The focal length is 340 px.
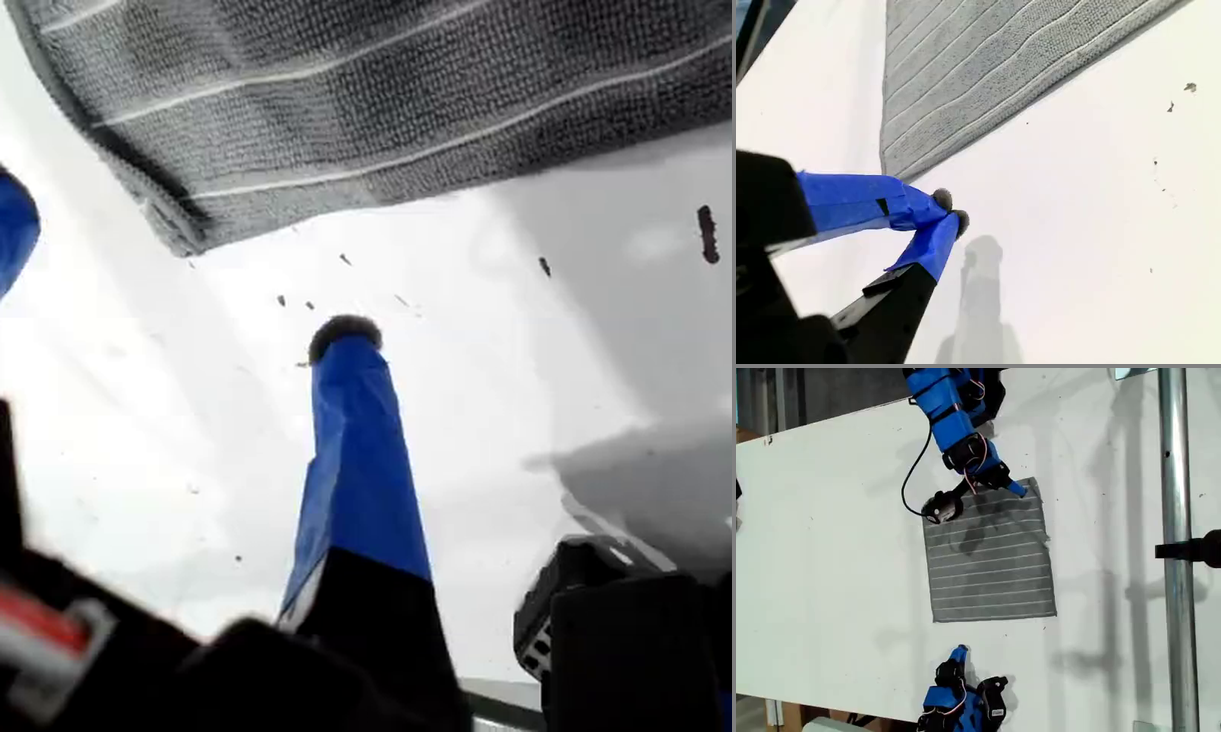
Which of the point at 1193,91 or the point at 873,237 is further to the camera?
the point at 873,237

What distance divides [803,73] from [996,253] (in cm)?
39.6

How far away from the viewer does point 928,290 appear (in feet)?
0.334

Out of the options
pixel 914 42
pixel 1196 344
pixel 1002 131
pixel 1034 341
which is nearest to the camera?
pixel 1196 344

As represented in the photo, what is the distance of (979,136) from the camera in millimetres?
177

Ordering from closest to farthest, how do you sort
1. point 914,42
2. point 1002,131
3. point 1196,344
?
1. point 1196,344
2. point 1002,131
3. point 914,42

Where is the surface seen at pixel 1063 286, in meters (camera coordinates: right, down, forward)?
(0.030, 0.038, 0.124)

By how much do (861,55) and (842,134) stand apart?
8.1cm

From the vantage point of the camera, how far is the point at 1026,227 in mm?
142

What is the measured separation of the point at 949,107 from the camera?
200mm

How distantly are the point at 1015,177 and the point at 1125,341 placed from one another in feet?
0.248

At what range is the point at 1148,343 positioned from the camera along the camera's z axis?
0.334 feet

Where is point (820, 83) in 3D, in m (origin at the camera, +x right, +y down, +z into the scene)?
(-0.174, -0.106, 0.372)

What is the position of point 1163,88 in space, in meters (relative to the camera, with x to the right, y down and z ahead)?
(0.064, -0.033, 0.121)

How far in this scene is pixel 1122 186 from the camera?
12.1 cm

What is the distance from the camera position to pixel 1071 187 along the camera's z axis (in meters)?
0.133

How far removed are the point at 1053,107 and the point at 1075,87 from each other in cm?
1.2

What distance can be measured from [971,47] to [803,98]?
0.912 ft

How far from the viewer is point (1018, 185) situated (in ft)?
0.497

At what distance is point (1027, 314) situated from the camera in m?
0.131

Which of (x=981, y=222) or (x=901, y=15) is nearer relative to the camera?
(x=981, y=222)

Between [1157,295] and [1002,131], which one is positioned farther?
[1002,131]

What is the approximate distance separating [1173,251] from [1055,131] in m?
0.065
